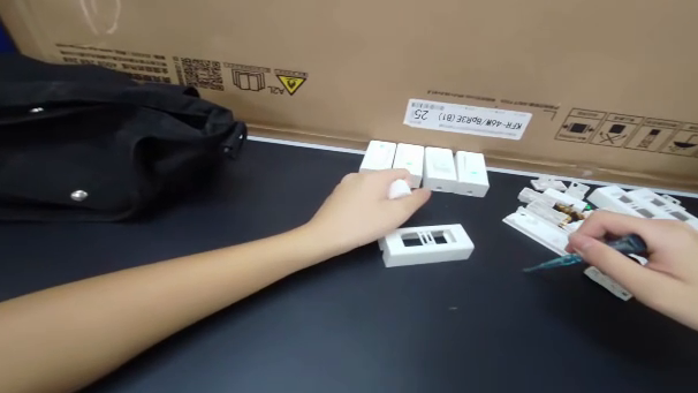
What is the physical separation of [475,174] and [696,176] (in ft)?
0.946

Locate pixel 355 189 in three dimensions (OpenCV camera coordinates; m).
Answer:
(0.007, -0.009, 0.326)

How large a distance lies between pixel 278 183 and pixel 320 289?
21.3cm

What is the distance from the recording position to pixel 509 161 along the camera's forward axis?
438mm

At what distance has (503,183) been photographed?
16.87 inches

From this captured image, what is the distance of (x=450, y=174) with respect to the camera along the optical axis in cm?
40.8

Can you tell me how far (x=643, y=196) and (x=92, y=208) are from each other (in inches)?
22.23

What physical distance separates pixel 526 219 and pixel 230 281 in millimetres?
290

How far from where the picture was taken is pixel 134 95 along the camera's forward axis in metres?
0.314

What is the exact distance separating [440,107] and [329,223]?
224mm

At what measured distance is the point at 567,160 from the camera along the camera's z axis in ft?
1.409

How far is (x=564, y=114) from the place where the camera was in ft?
1.248

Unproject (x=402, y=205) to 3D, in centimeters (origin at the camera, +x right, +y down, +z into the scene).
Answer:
(4.7, 0.9, 31.9)

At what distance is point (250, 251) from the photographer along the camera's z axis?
274mm

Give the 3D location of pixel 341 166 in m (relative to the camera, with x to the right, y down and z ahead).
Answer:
(-0.010, -0.060, 0.531)

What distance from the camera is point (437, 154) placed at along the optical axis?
436 mm

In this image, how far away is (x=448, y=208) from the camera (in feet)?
1.288

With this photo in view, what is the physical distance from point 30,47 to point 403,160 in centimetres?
47.6
